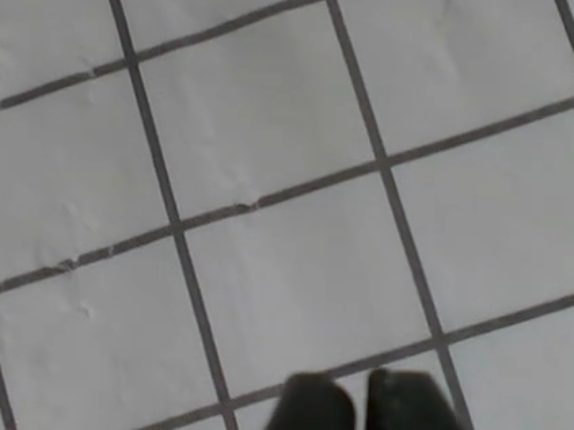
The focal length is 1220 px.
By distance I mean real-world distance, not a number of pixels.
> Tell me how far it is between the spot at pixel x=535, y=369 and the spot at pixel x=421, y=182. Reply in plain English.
Straight-line distance, the spot at pixel x=535, y=369 to the spot at pixel x=421, y=182: 4.5cm.
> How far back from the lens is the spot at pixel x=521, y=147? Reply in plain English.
Relative to the camera, the spot at pixel x=521, y=147 sits at a depth of 25.5cm.
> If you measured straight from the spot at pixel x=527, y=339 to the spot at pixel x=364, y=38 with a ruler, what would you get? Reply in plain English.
Going straight from the spot at pixel x=527, y=339 to the spot at pixel x=364, y=38 covers 7.2cm.
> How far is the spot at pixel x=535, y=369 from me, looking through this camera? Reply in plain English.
The distance from the camera to the spot at pixel x=535, y=369 is 25.0cm.
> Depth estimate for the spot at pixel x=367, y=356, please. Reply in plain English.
The camera sees the spot at pixel x=367, y=356 at a depth of 25.6cm.
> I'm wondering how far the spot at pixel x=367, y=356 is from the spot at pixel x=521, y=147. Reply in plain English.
As the crow flies, the spot at pixel x=521, y=147 to the spot at pixel x=367, y=356 is 5.4cm.
